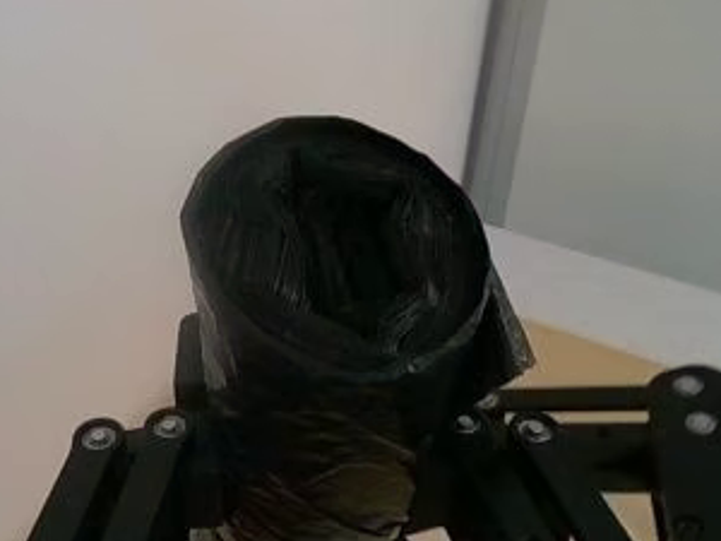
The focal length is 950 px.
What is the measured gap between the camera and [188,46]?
354 millimetres

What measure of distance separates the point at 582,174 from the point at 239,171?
0.68 meters

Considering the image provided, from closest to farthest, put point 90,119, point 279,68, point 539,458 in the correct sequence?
point 539,458 < point 90,119 < point 279,68

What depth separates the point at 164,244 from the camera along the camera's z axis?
15.32 inches

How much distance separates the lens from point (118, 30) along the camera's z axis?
1.016ft

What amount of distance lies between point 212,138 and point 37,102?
0.12m

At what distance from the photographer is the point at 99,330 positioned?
14.32 inches

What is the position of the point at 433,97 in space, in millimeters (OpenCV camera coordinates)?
(51, -123, 680)

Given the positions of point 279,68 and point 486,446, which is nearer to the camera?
point 486,446

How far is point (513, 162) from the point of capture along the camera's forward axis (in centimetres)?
80.9

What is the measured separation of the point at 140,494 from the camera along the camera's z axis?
0.15 meters

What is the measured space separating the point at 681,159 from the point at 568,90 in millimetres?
103

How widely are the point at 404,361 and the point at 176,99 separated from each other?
0.25 metres

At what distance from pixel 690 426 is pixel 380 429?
0.07m

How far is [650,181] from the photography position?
0.78 m

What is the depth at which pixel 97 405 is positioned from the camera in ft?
1.26

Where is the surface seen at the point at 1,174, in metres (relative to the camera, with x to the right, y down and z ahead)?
(-0.109, -0.029, 0.279)

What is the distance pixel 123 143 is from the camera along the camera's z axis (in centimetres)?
33.5

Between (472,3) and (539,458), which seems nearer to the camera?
(539,458)

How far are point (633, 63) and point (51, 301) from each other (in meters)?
0.54

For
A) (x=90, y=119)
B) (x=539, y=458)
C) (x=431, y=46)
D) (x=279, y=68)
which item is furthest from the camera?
(x=431, y=46)

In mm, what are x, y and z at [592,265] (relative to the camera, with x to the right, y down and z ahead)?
(184, -4, 775)
